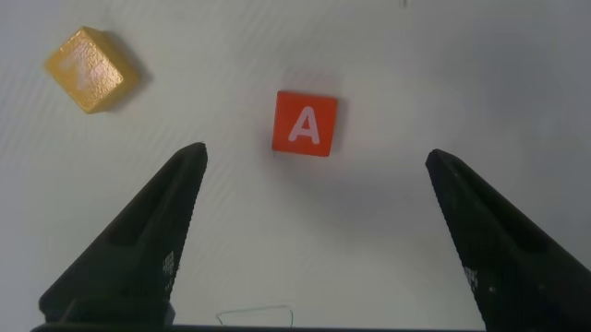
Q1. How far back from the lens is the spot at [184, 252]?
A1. 18.8 cm.

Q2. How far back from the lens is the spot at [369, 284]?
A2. 19.3 cm.

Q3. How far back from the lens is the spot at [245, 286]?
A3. 19.5 cm.

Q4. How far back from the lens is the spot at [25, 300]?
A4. 20.1 cm.

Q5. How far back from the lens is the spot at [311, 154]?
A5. 15.4 cm.

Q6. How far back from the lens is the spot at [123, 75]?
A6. 14.4 cm.

